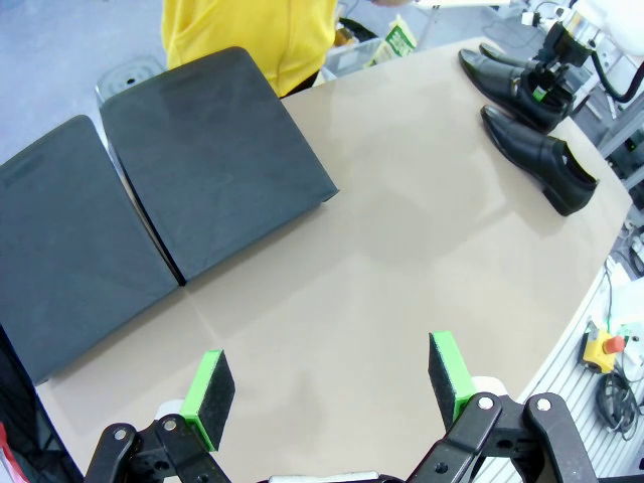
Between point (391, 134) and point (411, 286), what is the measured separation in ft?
0.86

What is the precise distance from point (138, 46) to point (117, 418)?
2.12 meters

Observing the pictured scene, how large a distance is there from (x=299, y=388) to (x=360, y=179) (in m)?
0.31

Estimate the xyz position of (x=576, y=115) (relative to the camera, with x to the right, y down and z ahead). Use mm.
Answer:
(1822, -959, 2097)

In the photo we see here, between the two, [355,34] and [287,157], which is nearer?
[287,157]

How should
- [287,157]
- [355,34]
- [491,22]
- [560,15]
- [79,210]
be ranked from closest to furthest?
[79,210]
[287,157]
[560,15]
[355,34]
[491,22]

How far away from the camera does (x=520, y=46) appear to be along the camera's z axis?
2.55 metres

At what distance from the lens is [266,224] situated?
0.41 meters

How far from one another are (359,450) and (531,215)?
490mm

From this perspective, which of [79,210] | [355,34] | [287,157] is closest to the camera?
[79,210]

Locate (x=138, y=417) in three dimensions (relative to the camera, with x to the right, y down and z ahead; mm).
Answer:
(-217, 198, 354)

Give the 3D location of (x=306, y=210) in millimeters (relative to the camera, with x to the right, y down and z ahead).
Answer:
(-23, -43, 432)

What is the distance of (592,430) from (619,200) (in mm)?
548

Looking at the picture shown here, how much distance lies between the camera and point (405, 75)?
2.172 ft

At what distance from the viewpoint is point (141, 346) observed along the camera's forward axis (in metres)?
0.39

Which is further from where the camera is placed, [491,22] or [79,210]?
[491,22]

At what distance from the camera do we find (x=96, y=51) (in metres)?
1.65

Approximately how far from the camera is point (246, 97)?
16.93 inches

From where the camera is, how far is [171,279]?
1.199ft

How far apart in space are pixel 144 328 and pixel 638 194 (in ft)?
9.34

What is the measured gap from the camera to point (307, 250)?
47.9 centimetres

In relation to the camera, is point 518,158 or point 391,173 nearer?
point 391,173

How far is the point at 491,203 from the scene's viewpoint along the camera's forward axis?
1.893 ft
